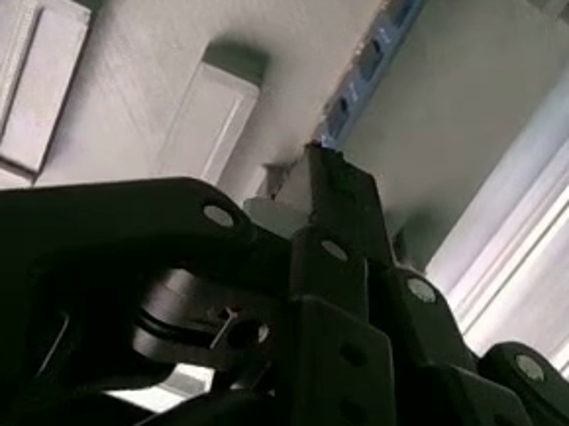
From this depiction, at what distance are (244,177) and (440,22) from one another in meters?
0.07

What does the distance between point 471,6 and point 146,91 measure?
0.300 ft

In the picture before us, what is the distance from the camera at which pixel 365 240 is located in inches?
5.46

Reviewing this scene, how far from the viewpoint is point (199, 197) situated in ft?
0.41

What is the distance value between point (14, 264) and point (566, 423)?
0.08 m

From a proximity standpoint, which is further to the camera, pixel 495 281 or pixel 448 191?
pixel 495 281

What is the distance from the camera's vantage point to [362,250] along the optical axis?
13.5 cm

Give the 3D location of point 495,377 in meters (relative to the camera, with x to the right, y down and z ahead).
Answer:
(0.033, 0.026, 0.121)

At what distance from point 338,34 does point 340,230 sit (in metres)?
0.09

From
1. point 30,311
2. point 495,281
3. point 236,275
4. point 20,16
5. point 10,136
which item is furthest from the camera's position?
point 495,281

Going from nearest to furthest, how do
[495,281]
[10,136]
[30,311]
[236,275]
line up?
[30,311], [236,275], [10,136], [495,281]

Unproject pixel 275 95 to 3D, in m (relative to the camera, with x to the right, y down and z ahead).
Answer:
(-0.003, -0.033, 0.220)

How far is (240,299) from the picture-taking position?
11.8 cm

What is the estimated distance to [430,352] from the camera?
0.370 ft

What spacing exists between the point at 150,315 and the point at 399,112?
129mm

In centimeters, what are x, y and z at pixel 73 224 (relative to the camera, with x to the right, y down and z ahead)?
(-2.7, 0.2, 10.0)

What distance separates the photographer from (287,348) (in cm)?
9.7

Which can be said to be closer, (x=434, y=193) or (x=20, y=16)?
(x=20, y=16)

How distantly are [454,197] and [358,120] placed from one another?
3.9cm

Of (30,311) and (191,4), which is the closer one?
(30,311)

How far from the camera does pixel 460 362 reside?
0.12m

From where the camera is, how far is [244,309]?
0.12 meters

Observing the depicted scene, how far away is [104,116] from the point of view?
8.84 inches
